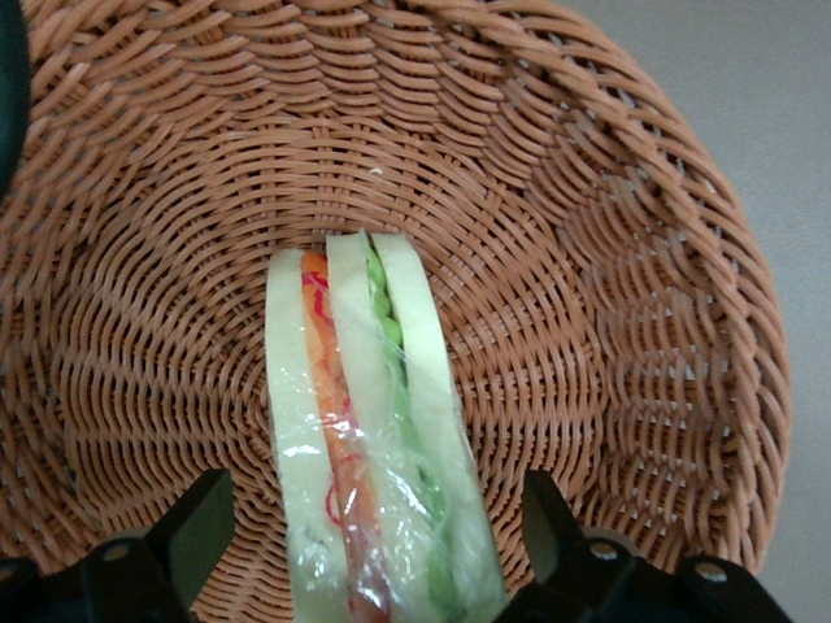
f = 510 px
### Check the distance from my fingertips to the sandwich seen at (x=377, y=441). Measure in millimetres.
44 mm

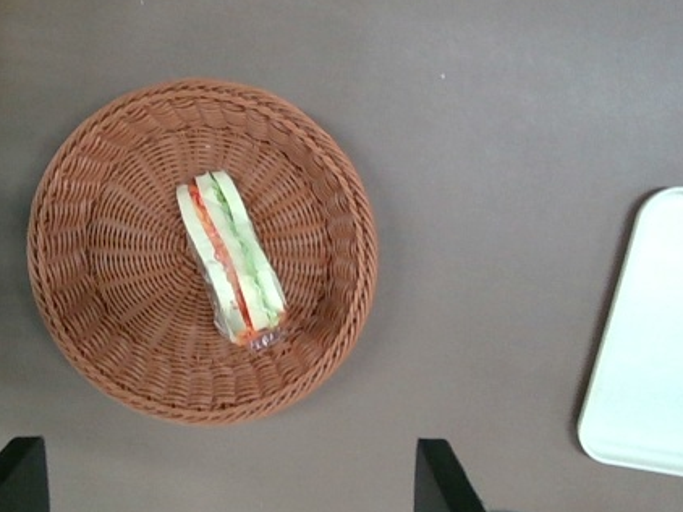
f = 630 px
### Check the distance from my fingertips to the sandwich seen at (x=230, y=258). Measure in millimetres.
325 mm

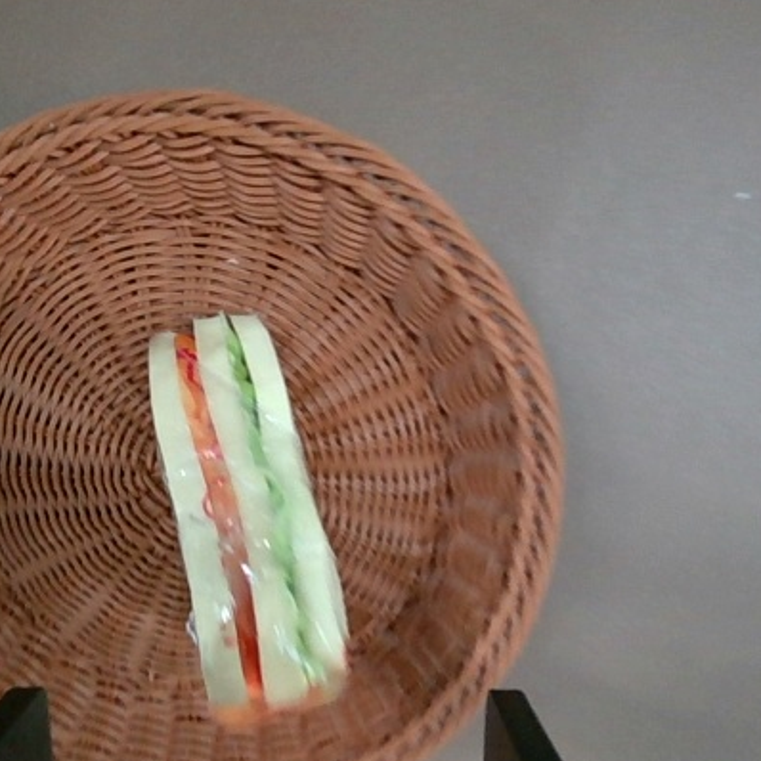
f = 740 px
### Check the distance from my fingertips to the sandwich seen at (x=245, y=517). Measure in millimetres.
96 mm

